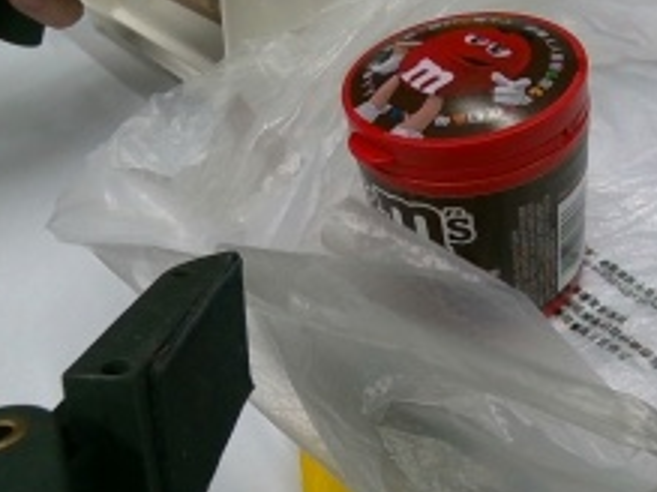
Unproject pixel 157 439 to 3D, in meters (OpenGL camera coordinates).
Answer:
(-0.018, -0.021, -0.072)

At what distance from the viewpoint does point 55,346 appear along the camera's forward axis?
0.809 ft

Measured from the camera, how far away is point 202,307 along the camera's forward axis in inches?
3.37

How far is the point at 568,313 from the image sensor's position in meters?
0.192

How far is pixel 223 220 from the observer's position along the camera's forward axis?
19.7 cm

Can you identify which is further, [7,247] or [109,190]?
[7,247]

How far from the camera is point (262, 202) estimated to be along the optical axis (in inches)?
7.84

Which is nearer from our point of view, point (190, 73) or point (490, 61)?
point (490, 61)

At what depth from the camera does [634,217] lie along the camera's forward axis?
21.2 cm

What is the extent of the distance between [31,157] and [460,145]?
0.884 feet

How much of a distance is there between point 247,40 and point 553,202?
14.6 centimetres

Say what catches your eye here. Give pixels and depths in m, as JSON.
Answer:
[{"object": "red-lidded chocolate tub", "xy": [466, 136], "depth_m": 0.149}]

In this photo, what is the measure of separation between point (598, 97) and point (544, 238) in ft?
0.409

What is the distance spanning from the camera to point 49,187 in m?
0.325

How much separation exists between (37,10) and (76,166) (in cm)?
7.1

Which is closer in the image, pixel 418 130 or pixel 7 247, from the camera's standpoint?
pixel 418 130

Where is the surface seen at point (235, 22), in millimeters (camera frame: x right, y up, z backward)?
(-35, 86, -261)

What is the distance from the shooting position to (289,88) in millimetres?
226
